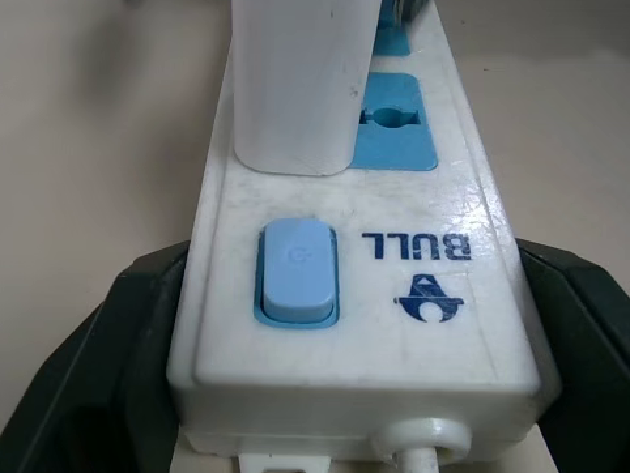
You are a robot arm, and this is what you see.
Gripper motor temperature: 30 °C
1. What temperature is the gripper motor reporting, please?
The gripper motor is reporting 30 °C.
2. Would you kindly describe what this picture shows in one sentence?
A white power strip with blue sockets, a blue switch and an upside-down BULL logo lies on a pale surface between two dark gripper fingers, with a white object standing on it.
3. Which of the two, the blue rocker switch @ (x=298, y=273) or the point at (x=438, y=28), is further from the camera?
The point at (x=438, y=28)
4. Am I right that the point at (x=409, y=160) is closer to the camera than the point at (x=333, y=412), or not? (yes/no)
No
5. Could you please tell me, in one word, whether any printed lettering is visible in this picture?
Yes
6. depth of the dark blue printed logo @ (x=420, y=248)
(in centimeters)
8.9 centimetres
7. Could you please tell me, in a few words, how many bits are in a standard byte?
Eight bits
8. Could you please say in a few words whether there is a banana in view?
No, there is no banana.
